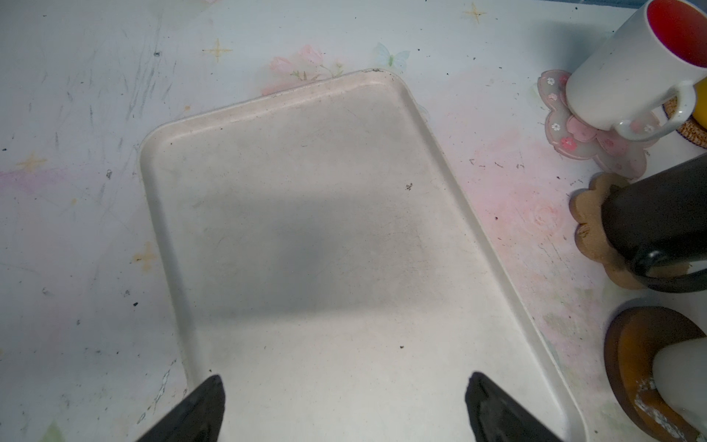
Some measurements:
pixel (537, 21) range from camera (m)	0.333
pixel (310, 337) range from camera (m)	0.203
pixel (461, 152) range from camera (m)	0.266
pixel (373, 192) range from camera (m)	0.241
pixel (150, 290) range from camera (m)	0.202
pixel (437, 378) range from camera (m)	0.205
